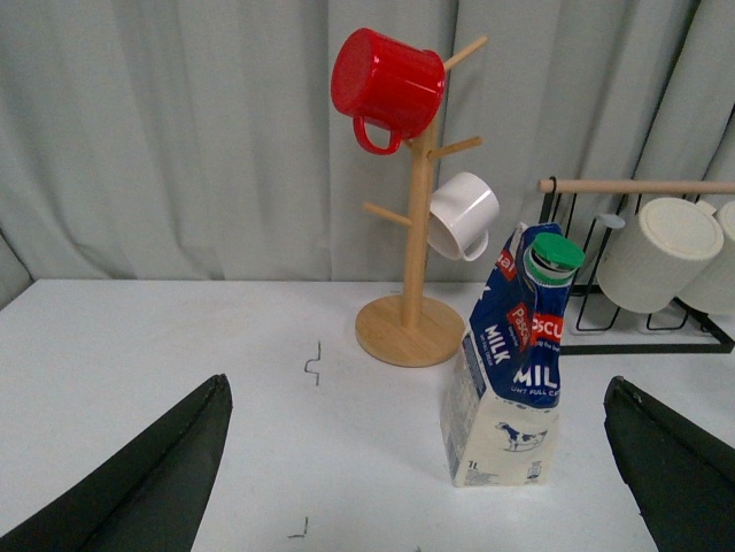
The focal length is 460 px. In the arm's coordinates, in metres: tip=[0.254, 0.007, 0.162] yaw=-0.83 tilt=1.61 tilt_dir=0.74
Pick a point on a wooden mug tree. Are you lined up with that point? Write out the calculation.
Wooden mug tree: pixel (414, 276)
Going straight down, the gripper lands: below the picture
Gap right in the picture ≈ 0.046 m
Gap up in the picture ≈ 0.354 m
Picture right, in the arm's axes = (cos(yaw), sin(yaw)) = (cos(-0.83), sin(-0.83)) = (0.675, -0.738)
Picture up, in the arm's axes = (-sin(yaw), cos(yaw)) = (0.738, 0.675)
Move = gap right · picture right + gap up · picture up = 0.046 · (0.675, -0.738) + 0.354 · (0.738, 0.675) = (0.292, 0.205) m
Goal = tip + move = (0.254, 0.007) + (0.292, 0.205) = (0.546, 0.212) m
Distance to move = √(0.292² + 0.205²) = 0.357 m
Lined up (within 0.02 m)? 0.357 ≥ 0.02, so no
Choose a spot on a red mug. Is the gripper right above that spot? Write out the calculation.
Red mug: pixel (388, 82)
Going straight down, the gripper lands: below the picture
Gap right in the picture ≈ 0.006 m
Gap up in the picture ≈ 0.297 m
Picture right, in the arm's axes = (cos(yaw), sin(yaw)) = (cos(-0.83), sin(-0.83)) = (0.675, -0.738)
Picture up, in the arm's axes = (-sin(yaw), cos(yaw)) = (0.738, 0.675)
Move = gap right · picture right + gap up · picture up = 0.006 · (0.675, -0.738) + 0.297 · (0.738, 0.675) = (0.223, 0.196) m
Goal = tip + move = (0.254, 0.007) + (0.223, 0.196) = (0.477, 0.203) m
Distance to move = √(0.223² + 0.196²) = 0.297 m
Lined up (within 0.02 m)? 0.297 ≥ 0.02, so no
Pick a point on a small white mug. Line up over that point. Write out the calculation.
Small white mug: pixel (462, 215)
Going straight down, the gripper lands: below the picture
Gap right in the picture ≈ 0.089 m
Gap up in the picture ≈ 0.359 m
Picture right, in the arm's axes = (cos(yaw), sin(yaw)) = (cos(-0.83), sin(-0.83)) = (0.675, -0.738)
Picture up, in the arm's axes = (-sin(yaw), cos(yaw)) = (0.738, 0.675)
Move = gap right · picture right + gap up · picture up = 0.089 · (0.675, -0.738) + 0.359 · (0.738, 0.675) = (0.325, 0.177) m
Goal = tip + move = (0.254, 0.007) + (0.325, 0.177) = (0.579, 0.184) m
Distance to move = √(0.325² + 0.177²) = 0.370 m
Lined up already (within 0.02 m)? 0.370 ≥ 0.02, so no
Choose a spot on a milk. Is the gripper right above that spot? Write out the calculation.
Milk: pixel (510, 386)
Going straight down, the gripper lands: below the picture
Gap right in the picture ≈ 0.087 m
Gap up in the picture ≈ 0.149 m
Picture right, in the arm's axes = (cos(yaw), sin(yaw)) = (cos(-0.83), sin(-0.83)) = (0.675, -0.738)
Picture up, in the arm's axes = (-sin(yaw), cos(yaw)) = (0.738, 0.675)
Move = gap right · picture right + gap up · picture up = 0.087 · (0.675, -0.738) + 0.149 · (0.738, 0.675) = (0.169, 0.036) m
Goal = tip + move = (0.254, 0.007) + (0.169, 0.036) = (0.423, 0.043) m
Distance to move = √(0.169² + 0.036²) = 0.173 m
Lined up (within 0.02 m)? 0.173 ≥ 0.02, so no
